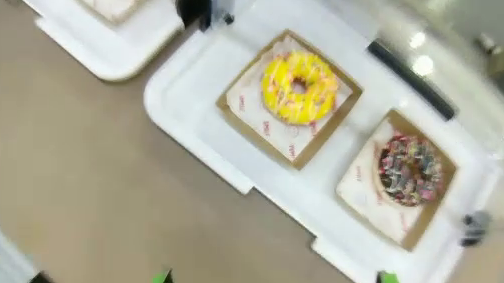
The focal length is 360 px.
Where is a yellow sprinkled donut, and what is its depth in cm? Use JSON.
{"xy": [300, 86], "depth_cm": 44.4}
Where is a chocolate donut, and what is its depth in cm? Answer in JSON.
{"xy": [411, 178], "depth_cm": 42.8}
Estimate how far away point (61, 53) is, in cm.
43.5
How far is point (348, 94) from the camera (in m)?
0.449
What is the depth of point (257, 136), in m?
0.436
